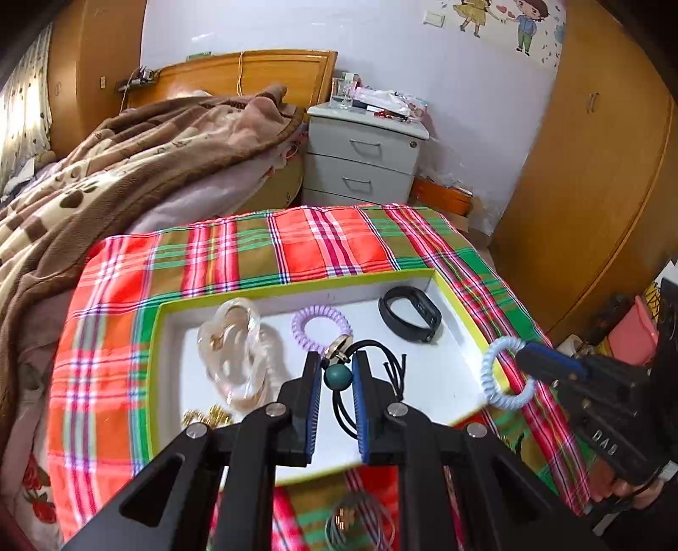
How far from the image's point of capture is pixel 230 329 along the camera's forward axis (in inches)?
8.34

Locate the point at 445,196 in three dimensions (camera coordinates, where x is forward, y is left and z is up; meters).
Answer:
(1.041, -0.492, 0.425)

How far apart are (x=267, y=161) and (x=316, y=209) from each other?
1.314 feet

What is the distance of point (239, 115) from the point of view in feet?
2.455

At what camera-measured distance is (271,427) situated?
7.2cm

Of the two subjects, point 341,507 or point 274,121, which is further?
point 274,121

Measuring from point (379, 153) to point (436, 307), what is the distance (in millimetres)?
707

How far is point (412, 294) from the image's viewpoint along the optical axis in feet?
0.877

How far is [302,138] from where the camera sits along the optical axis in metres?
0.790

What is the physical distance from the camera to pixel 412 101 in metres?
0.857

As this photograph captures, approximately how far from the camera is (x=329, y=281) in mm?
238

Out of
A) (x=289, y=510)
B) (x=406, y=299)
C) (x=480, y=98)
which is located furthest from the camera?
(x=480, y=98)

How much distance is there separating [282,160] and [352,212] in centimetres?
51.9

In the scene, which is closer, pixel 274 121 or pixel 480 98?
pixel 274 121

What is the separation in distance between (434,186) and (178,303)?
110.0 centimetres

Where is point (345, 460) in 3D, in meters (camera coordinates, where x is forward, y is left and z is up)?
(0.159, -0.007, -0.121)

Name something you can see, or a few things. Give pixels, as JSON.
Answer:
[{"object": "white tray", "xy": [424, 407]}, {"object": "black elastic hair tie", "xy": [384, 360]}]

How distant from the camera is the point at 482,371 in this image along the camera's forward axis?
14.6cm
